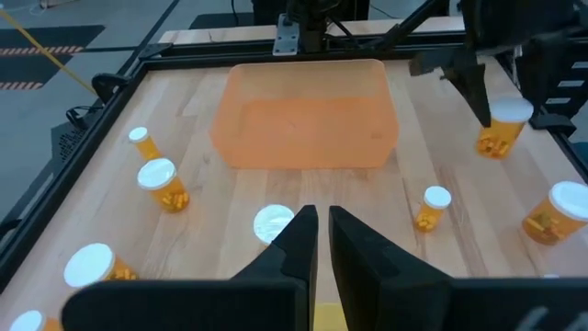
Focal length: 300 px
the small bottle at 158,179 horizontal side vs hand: left
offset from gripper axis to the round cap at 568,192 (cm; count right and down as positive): +27, +7
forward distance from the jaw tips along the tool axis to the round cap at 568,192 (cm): 18
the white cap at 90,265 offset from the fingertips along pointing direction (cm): 14
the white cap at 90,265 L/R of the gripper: left
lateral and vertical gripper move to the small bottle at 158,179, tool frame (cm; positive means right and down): -18, +8
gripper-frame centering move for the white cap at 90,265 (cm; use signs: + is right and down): -21, +13
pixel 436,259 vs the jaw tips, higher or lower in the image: lower
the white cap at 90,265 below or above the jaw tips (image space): below
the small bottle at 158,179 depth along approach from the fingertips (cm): 23
